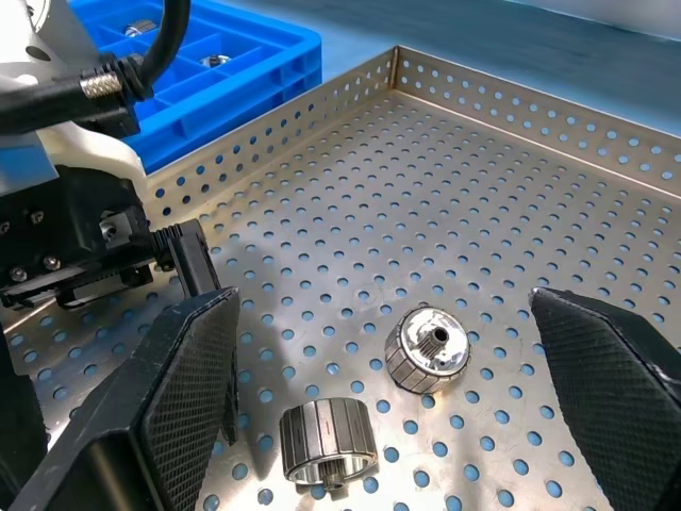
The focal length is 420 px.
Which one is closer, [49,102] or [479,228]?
[49,102]

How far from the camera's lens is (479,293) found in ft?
0.770

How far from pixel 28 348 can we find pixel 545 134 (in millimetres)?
373

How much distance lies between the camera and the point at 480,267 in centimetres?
24.7

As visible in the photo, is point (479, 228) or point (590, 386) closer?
point (590, 386)

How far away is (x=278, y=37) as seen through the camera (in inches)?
14.33

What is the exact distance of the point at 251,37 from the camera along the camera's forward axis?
0.378 metres

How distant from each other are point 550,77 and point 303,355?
1.345ft

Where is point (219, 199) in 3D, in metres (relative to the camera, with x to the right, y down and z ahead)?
(-0.077, -0.039, 0.286)

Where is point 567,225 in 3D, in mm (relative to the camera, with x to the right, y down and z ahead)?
(154, -20, 271)

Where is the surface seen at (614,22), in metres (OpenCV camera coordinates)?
(0.364, -0.301, 0.532)

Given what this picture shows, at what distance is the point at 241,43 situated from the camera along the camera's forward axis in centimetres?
38.7

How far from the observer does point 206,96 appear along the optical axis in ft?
0.937

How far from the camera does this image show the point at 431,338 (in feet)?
0.598

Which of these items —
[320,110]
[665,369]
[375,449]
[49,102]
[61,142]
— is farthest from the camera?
[320,110]

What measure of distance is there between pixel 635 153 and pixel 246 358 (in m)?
0.303

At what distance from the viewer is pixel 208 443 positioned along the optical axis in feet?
0.256

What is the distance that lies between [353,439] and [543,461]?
0.292 feet

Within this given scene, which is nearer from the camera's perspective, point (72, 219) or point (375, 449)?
point (72, 219)

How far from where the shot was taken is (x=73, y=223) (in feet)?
0.421

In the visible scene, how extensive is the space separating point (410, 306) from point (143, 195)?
0.143 meters

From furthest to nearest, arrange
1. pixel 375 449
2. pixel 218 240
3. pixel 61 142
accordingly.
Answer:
pixel 218 240 > pixel 375 449 > pixel 61 142

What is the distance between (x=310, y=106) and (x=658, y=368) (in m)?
0.305
